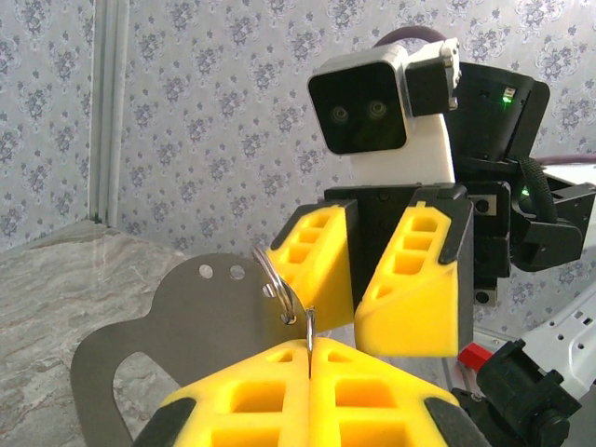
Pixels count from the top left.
- Please determine whether the spot at (194, 85) is closer to the camera than the spot at (416, 303).
- No
- Work out how far the spot at (290, 122) is from the camera's viewpoint. Report lengths in cm.
- 68.6 cm
- how much farther is the spot at (352, 24) compared to the spot at (119, 379)
Report lengths in cm.
- 19.4 cm
- In terms of depth, which comes first from the camera: the spot at (118, 20) or the spot at (439, 235)?
- The spot at (439, 235)
- distance from the spot at (194, 85) to the spot at (290, 122) in cm?
- 20.0 cm
